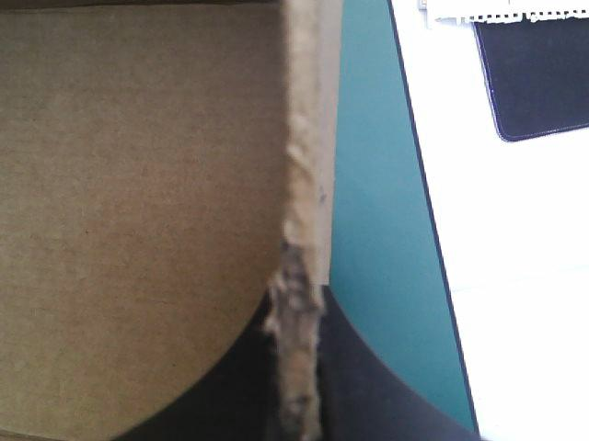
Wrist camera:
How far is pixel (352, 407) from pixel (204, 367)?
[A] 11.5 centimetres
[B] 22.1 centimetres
[A] 11.5 centimetres
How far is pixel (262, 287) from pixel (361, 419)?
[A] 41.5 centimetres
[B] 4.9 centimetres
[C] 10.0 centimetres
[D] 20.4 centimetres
[C] 10.0 centimetres
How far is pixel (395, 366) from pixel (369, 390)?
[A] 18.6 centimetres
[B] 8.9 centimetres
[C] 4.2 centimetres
[A] 18.6 centimetres
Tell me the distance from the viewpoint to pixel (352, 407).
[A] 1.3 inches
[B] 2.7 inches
[B] 2.7 inches
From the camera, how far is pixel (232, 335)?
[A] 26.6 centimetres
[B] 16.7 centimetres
[B] 16.7 centimetres
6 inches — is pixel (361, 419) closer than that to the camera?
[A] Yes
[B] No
[A] Yes
